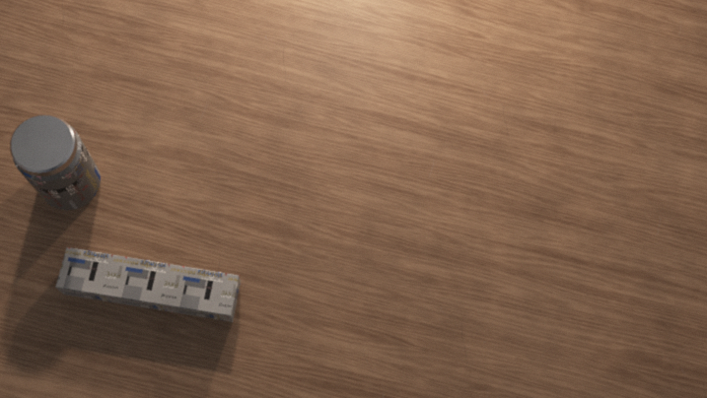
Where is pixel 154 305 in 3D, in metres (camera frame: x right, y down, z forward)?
(-0.222, 0.119, 0.887)

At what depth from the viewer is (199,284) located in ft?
2.90

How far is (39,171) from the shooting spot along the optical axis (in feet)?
2.69

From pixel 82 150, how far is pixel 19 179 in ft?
0.46

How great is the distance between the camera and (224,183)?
96.5 cm

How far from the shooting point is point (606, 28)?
108.6 cm

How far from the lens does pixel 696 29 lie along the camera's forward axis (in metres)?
1.10

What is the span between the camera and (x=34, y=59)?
0.99m

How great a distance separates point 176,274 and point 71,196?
0.488 feet

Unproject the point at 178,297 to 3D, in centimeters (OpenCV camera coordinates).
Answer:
(-19.2, 10.8, 87.7)

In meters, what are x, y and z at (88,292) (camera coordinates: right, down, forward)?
(-0.290, 0.102, 0.870)

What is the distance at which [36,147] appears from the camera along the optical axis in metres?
0.83

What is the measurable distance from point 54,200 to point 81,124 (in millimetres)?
119

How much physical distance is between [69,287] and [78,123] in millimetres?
216

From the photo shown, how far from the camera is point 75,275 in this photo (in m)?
0.87

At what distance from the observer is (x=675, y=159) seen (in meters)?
1.03

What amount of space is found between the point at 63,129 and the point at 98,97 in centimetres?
15.9
